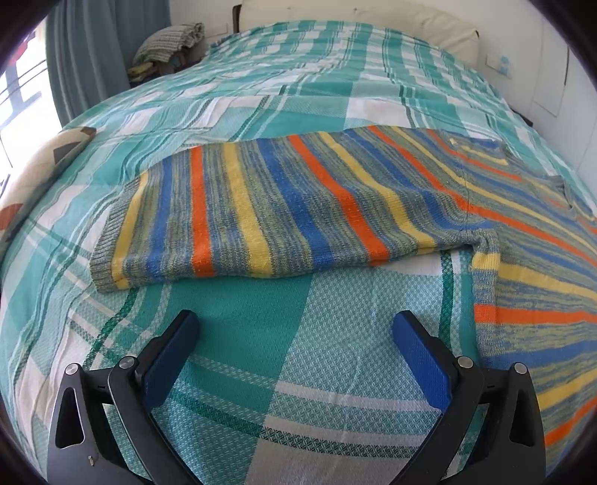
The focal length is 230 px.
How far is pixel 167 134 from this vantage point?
0.200m

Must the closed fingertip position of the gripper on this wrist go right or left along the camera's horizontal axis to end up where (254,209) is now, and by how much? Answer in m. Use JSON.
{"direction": "left", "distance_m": 0.022}

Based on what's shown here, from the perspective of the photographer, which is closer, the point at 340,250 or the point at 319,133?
the point at 340,250

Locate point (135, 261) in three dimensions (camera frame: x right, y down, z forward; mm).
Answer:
(-90, 8, 106)

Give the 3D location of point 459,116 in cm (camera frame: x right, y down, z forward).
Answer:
(24.5, -19.6, 23.9)

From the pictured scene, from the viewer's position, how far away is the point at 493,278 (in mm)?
87

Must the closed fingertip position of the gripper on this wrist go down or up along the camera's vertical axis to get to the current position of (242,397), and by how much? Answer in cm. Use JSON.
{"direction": "down", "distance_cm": 2.8}

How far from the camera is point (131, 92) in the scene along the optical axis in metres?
0.602

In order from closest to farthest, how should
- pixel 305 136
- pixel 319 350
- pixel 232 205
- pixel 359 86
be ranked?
pixel 319 350, pixel 232 205, pixel 305 136, pixel 359 86

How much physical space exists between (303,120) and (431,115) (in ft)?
0.603

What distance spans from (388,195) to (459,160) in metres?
0.121

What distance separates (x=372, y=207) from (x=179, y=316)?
0.364 feet

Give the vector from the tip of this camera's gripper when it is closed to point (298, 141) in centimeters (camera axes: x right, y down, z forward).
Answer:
(0.2, -11.8, 3.8)

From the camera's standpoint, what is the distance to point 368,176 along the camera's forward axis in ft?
0.458

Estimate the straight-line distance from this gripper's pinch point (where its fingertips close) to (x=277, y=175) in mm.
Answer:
81

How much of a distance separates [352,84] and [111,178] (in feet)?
1.103

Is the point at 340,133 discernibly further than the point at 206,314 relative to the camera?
Yes

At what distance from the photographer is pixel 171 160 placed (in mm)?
158

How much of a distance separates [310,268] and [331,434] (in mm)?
76

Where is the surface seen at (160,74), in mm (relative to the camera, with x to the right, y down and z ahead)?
(-1152, -1472, 1286)

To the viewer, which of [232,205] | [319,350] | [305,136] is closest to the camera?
[319,350]

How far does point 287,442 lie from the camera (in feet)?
0.227

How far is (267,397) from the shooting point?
8.0cm

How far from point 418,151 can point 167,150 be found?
0.743ft

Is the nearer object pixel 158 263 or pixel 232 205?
pixel 158 263

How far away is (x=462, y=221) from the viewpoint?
0.382ft

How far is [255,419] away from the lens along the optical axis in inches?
2.94
